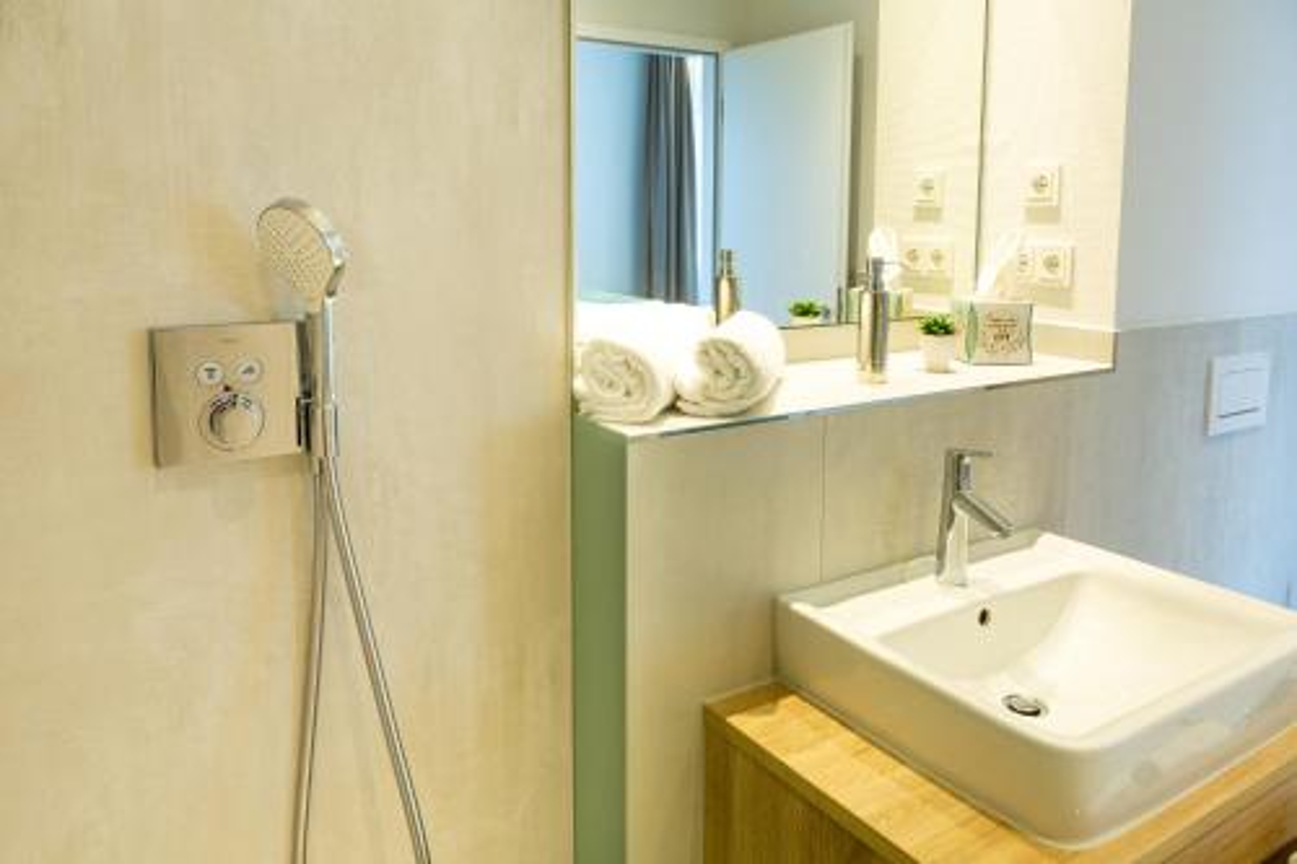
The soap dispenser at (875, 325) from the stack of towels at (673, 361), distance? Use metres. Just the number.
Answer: 0.38
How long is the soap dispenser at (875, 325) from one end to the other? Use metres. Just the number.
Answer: 0.17
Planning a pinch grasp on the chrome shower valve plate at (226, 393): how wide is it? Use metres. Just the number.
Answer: 0.16
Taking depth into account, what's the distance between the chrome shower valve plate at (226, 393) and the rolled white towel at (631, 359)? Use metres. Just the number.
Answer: 0.45
